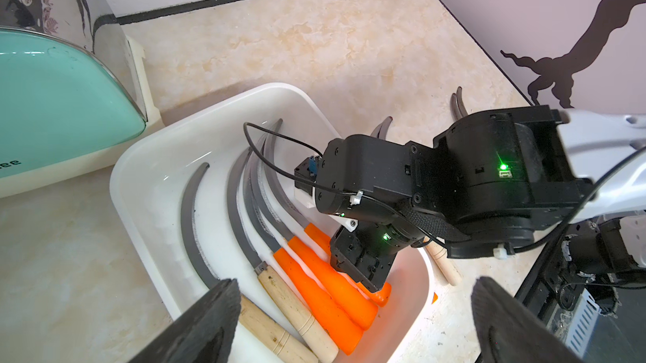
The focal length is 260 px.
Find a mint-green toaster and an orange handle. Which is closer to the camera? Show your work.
Mint-green toaster: at (62, 106), depth ≈ 24.5 cm
Orange handle: at (340, 327), depth ≈ 31.6 cm
Compare the depths: 24.5 < 31.6
Closer to the camera: mint-green toaster
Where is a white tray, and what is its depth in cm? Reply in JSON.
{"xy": [154, 168], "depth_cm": 33.2}
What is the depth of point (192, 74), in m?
0.425
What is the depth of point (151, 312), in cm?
29.1
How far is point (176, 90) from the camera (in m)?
0.405
